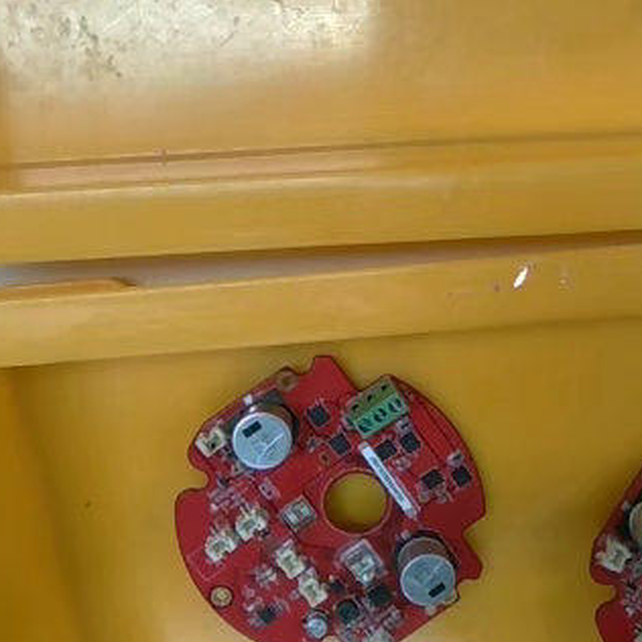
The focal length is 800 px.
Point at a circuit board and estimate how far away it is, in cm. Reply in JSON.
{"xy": [263, 539], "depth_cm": 23.9}
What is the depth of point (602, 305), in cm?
16.8
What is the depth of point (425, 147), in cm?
22.0
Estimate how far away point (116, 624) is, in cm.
26.1
